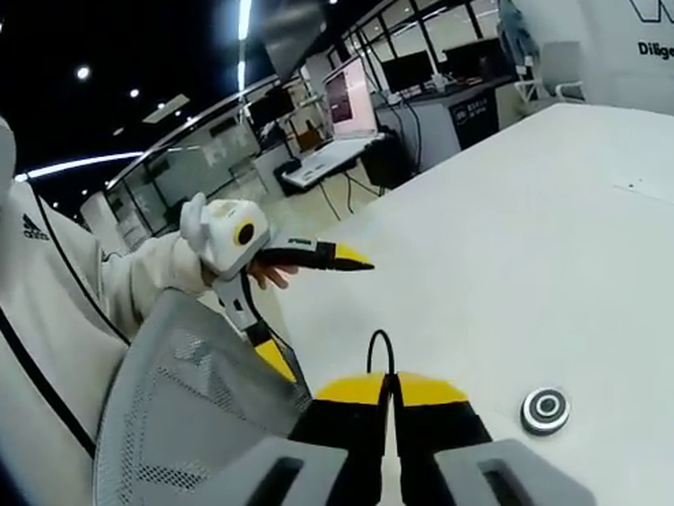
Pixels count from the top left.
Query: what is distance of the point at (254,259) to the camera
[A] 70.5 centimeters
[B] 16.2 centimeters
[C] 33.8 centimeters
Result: [C]
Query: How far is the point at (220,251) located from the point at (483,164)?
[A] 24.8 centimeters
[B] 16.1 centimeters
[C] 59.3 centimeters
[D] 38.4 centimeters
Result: [C]
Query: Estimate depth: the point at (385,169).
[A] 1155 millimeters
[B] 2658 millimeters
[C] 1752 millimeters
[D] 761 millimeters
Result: [B]
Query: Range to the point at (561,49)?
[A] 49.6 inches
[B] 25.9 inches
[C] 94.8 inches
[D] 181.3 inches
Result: [A]
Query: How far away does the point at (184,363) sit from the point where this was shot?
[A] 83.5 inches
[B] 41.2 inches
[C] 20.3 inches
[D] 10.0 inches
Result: [D]
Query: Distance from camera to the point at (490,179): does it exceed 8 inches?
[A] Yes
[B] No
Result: [A]
